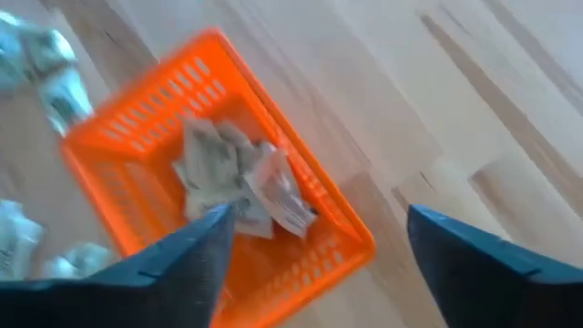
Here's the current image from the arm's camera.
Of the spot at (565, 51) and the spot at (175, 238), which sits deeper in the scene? spot at (565, 51)
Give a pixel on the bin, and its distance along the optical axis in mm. (138, 147), 205 millimeters
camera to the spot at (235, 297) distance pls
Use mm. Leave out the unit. 201
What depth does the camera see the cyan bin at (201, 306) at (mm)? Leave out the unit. No cyan bin in this image
